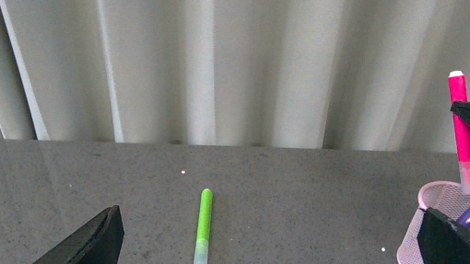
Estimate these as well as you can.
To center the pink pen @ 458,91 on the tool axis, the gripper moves 0.191 meters right and 0.051 meters down.
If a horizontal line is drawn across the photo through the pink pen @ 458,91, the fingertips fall below it.
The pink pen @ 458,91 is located 0.301 meters from the end effector's fingertips.
